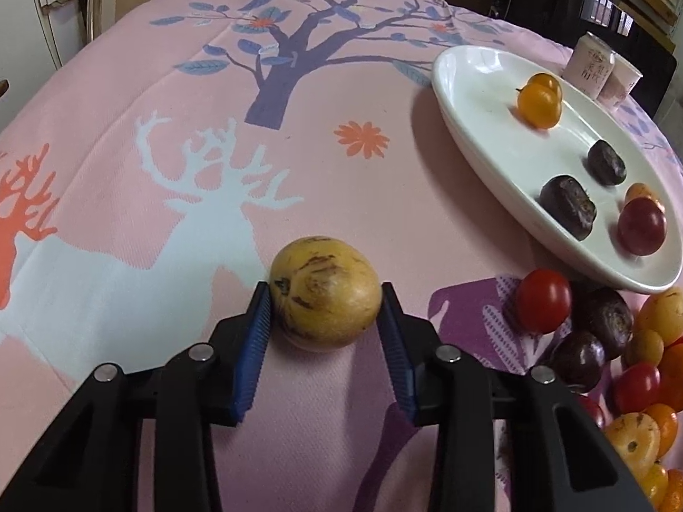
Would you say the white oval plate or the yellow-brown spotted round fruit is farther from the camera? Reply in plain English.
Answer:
It's the white oval plate.
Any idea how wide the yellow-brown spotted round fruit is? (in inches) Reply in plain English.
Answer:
Looks like 1.4 inches.
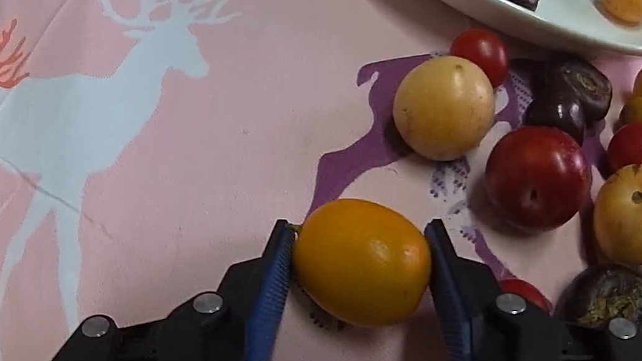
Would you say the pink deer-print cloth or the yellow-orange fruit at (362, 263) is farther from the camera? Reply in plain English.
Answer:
It's the pink deer-print cloth.
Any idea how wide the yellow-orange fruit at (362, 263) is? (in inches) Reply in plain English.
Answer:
Looks like 1.5 inches.
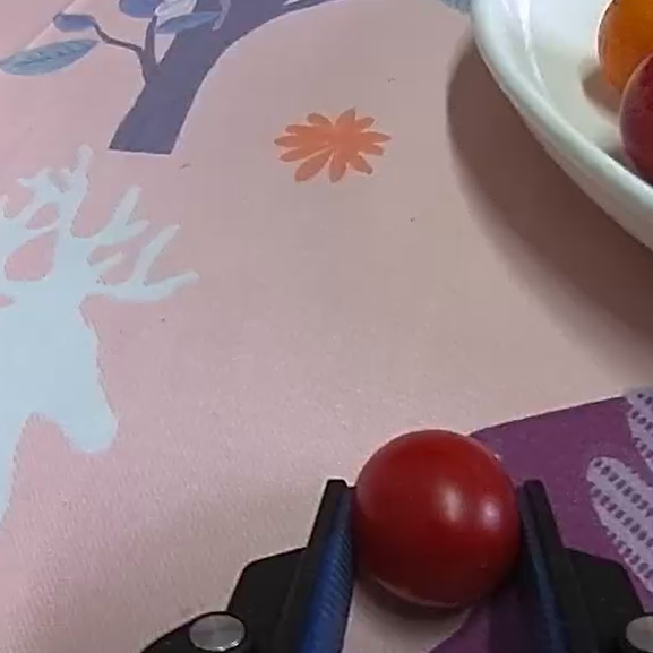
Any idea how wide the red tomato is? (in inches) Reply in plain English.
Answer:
Looks like 1.0 inches.
